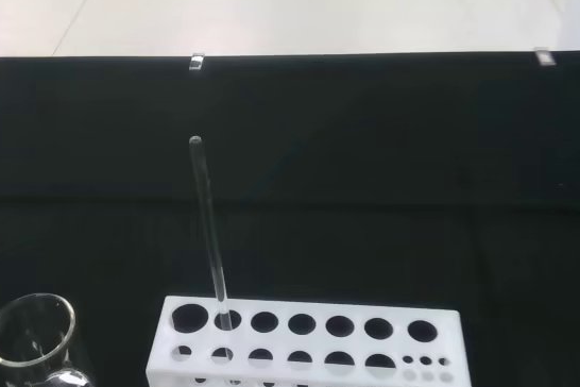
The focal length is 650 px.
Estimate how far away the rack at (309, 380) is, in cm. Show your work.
Real size: about 22.7 cm
Edge pixels: (147, 374), (468, 374)
Apparent size = 468 - 147 = 321 px
Depth = focal length * real size / apparent size = 650 * 22.7 / 321 = 46.0 cm
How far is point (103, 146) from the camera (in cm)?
83.3
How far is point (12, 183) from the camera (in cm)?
78.3
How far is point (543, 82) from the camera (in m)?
0.895
